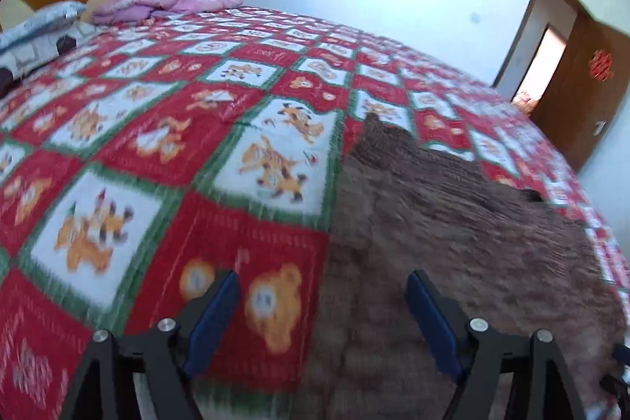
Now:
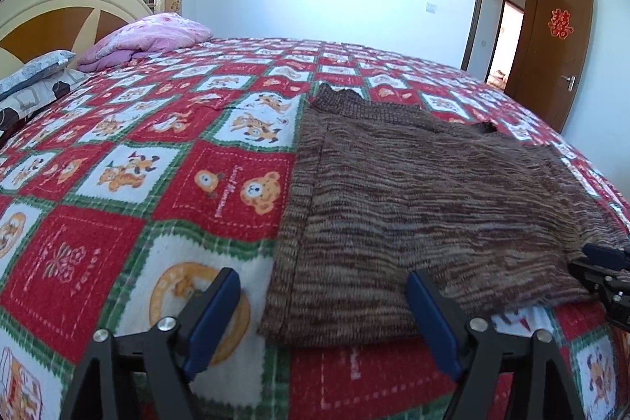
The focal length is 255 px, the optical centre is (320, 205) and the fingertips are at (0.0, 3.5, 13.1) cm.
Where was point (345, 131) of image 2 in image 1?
[397, 216]
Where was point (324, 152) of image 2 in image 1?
[370, 269]
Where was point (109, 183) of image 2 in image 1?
[68, 251]
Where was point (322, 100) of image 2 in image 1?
[369, 143]
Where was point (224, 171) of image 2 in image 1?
[223, 262]
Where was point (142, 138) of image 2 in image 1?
[118, 163]
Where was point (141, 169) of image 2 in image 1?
[108, 234]
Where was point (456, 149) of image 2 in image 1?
[513, 245]
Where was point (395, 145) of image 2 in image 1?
[453, 238]
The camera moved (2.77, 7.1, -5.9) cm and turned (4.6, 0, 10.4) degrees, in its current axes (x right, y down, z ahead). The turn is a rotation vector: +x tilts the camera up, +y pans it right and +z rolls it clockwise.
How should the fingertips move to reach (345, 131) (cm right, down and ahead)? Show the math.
In image 1: (397, 216)
Lens distortion: small
Without the rotation = (397, 216) rotated by (-4.6, 0, -10.4) degrees = (400, 222)
Disparity in y = 222 - 131 = 91 px
Pixels from centre = 222 - 205 = 17 px
Depth = (focal length × move down - pixels from centre × move ahead) / disparity = (255 × 7.1 - 17 × (-5.9)) / 91 = (1810.5 - (-100.3)) / 91 = 1910.8 / 91 = 21.0 cm
Right of the camera = (x - centre x) × depth / focal length = (345 - 320) × 21.0 / 255 = 2.1 cm
Down from the camera = (y - centre y) × depth / focal length = (131 - 205) × 21.0 / 255 = -6.1 cm
From the fingertips = (right, down, depth) - fingertips = (2.1, -6.1, 21.0) - (0.0, 3.5, 13.1) = (2.1, -9.6, 7.9) cm
If I closed now, would that point be between the fingertips? no
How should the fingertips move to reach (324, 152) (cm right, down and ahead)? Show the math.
In image 1: (370, 269)
Lens distortion: small
Without the rotation = (370, 269) rotated by (-4.6, 0, -10.4) degrees = (384, 281)
Disparity in y = 281 - 152 = 129 px
Pixels from centre = 281 - 205 = 76 px
Depth = (focal length × move down - pixels from centre × move ahead) / disparity = (255 × 7.1 - 76 × (-5.9)) / 129 = (1810.5 - (-448.4)) / 129 = 2258.9 / 129 = 17.5 cm
Right of the camera = (x - centre x) × depth / focal length = (324 - 320) × 17.5 / 255 = 0.3 cm
Down from the camera = (y - centre y) × depth / focal length = (152 - 205) × 17.5 / 255 = -3.6 cm
From the fingertips = (right, down, depth) - fingertips = (0.3, -3.6, 17.5) - (0.0, 3.5, 13.1) = (0.3, -7.1, 4.4) cm
If I closed now, would that point be between the fingertips? no
